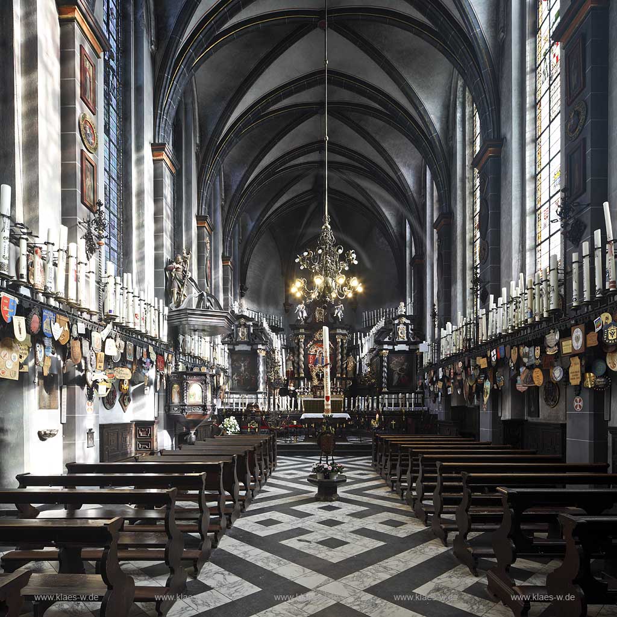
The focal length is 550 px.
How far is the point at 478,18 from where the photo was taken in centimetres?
1498

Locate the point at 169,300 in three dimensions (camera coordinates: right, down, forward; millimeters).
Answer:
(-4040, -227, 15891)

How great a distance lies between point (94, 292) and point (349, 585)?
6.69m

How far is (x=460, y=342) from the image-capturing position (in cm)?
1572

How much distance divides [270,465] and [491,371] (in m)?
5.72

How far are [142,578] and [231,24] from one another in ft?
55.6

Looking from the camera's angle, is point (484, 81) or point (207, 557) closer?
point (207, 557)

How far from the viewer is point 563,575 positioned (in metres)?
3.96

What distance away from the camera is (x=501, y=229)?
48.4 ft

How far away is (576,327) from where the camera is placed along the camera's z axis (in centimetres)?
800

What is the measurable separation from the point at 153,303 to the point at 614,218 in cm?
1060

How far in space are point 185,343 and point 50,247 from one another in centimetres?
870

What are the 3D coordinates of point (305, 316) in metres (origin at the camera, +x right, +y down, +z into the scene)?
(-0.16, 0.50, 32.72)

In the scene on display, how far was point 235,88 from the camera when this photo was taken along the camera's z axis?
21281mm

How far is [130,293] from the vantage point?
37.8 feet

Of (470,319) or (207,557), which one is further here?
(470,319)

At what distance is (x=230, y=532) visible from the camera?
732 centimetres

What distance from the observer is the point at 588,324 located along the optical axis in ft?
25.6

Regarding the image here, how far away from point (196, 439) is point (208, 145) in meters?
11.2

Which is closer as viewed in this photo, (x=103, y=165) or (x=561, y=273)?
(x=561, y=273)

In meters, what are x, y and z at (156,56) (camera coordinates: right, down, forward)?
(-4.44, -7.41, 16.09)

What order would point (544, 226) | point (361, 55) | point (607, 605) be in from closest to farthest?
point (607, 605) → point (544, 226) → point (361, 55)

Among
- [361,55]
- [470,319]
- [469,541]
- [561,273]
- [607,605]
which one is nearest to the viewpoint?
[607,605]
